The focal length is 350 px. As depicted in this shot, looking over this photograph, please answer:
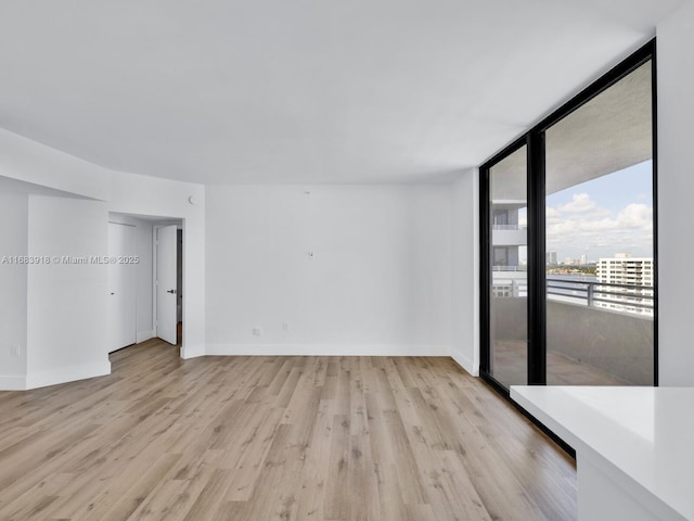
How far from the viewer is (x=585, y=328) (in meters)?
2.57

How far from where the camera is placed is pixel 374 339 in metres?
5.39

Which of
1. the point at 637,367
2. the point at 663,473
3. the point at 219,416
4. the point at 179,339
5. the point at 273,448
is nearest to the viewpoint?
the point at 663,473

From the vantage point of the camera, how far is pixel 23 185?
142 inches

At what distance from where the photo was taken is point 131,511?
199 cm

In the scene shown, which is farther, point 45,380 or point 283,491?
point 45,380

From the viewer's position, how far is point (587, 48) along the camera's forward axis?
1981 mm

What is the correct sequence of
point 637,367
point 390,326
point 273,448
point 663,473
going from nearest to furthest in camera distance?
point 663,473 → point 637,367 → point 273,448 → point 390,326

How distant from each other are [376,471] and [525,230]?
252cm

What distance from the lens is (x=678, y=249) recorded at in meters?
1.69

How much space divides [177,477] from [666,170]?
3342 mm

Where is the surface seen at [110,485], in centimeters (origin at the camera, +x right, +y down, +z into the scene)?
(-150, 143, 223)

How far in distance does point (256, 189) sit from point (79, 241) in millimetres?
2352

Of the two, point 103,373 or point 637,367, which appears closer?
point 637,367

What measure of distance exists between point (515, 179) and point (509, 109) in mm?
1078

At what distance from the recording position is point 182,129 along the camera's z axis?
3172 mm

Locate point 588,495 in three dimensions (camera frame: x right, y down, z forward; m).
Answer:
(0.71, 0.69, 1.04)

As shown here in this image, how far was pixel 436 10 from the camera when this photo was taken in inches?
66.0

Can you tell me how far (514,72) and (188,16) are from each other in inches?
75.0

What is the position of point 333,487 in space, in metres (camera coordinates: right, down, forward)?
(-0.08, 1.42, 2.20)

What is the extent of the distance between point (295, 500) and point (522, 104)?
316 cm

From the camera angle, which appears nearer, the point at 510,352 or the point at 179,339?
the point at 510,352

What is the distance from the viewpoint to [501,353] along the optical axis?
3998 millimetres
